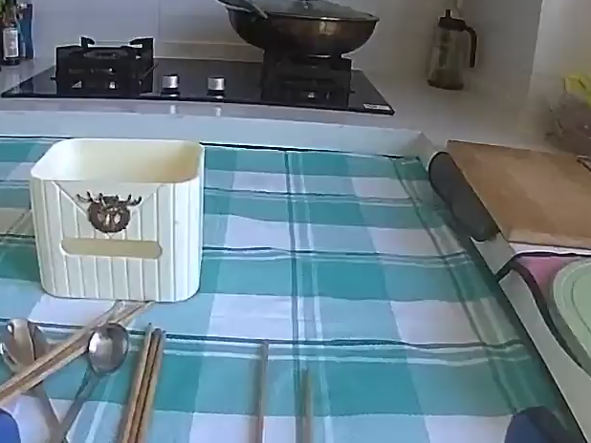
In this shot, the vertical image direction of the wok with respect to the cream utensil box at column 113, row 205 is up.
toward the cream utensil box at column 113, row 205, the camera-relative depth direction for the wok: closer
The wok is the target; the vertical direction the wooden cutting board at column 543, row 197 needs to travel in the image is up.
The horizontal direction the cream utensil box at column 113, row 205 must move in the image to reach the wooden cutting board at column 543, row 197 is right.
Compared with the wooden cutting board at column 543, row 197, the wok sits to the left in the photo.
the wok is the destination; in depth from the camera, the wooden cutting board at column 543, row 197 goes farther
